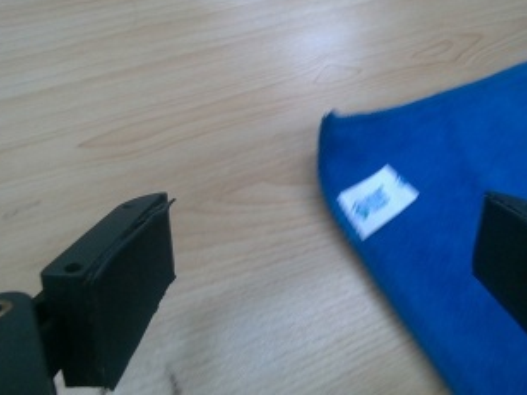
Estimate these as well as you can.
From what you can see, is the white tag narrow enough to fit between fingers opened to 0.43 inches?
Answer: no
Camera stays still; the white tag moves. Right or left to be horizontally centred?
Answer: left
